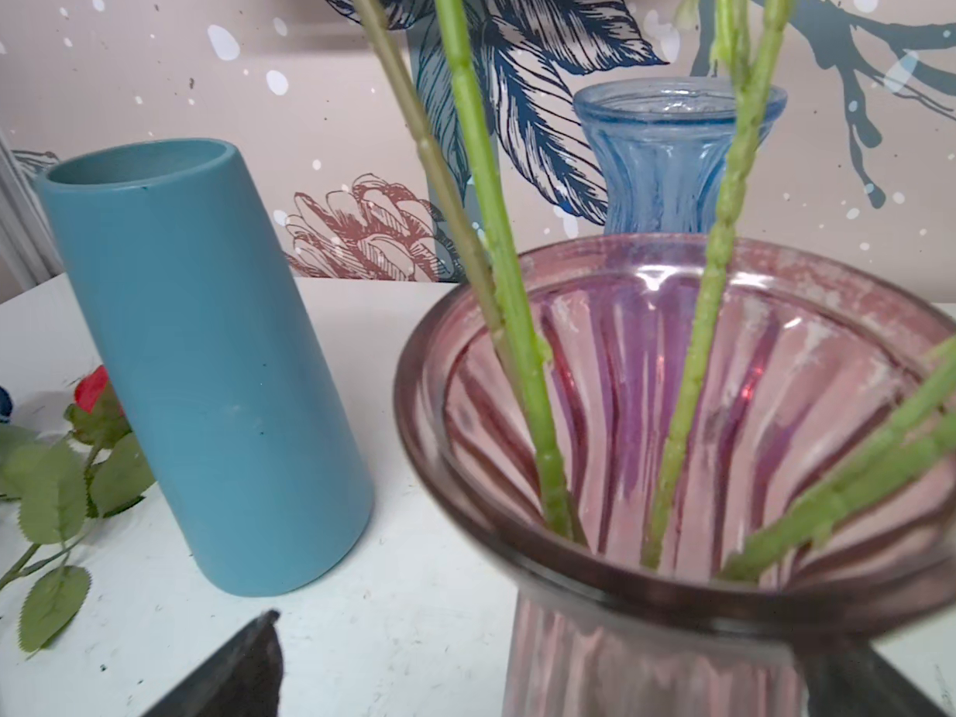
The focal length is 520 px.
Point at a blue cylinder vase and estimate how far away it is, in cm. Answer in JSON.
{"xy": [181, 280], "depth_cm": 20.5}
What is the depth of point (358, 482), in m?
0.313
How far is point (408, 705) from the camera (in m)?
0.245
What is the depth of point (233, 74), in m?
0.557
